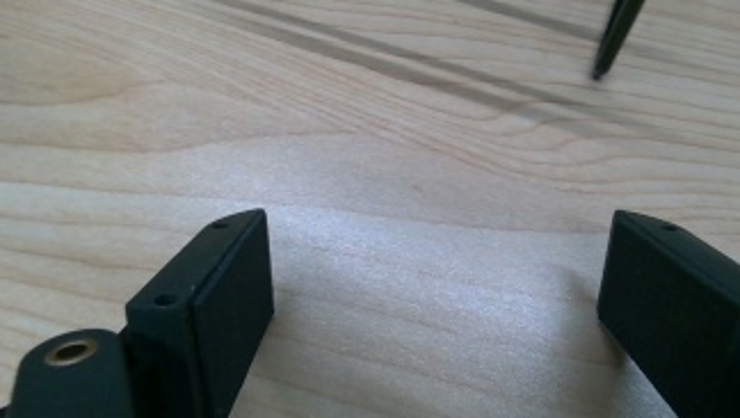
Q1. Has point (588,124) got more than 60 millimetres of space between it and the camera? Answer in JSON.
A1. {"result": true}

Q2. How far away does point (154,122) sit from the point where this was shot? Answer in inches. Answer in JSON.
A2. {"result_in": 5.2}

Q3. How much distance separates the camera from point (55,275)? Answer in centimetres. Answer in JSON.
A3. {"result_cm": 11.3}

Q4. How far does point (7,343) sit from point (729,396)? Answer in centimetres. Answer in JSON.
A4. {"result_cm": 13.0}

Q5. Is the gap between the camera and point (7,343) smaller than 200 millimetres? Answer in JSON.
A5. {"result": true}

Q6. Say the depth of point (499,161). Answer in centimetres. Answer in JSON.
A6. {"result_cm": 12.3}

